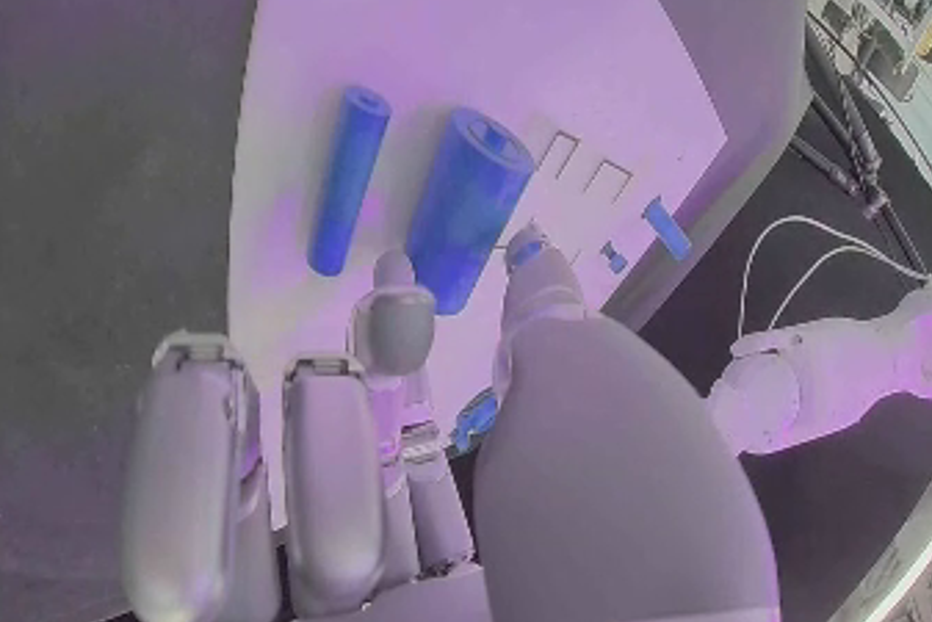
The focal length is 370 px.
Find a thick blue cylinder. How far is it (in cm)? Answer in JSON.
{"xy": [363, 117], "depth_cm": 8.7}
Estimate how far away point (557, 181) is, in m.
0.17
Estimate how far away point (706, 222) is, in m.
0.49
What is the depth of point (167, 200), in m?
0.08
